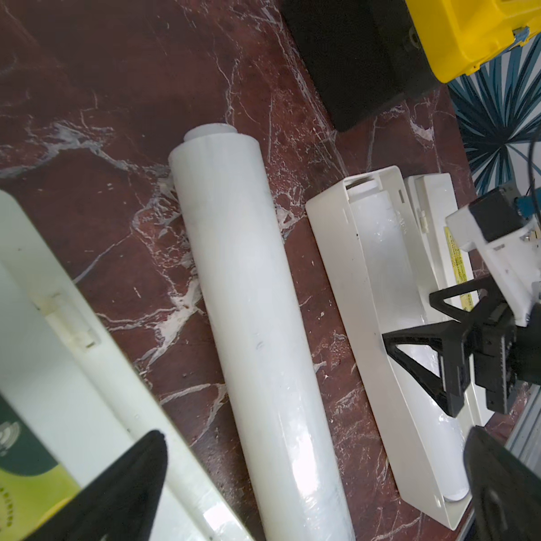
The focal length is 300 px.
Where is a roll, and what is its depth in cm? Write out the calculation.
Pixel: (217, 164)
Opposite edges: (217, 348), (303, 325)
Span in the image = √((303 − 217)² + (348 − 325)²) = 89 px
Actual span ≈ 6.3 cm
Distance from the camera = focal length × actual span / span in the image = 300 × 6.3 / 89 = 21.2 cm
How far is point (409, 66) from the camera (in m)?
0.256
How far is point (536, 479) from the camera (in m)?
0.071
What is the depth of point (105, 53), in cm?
22.5
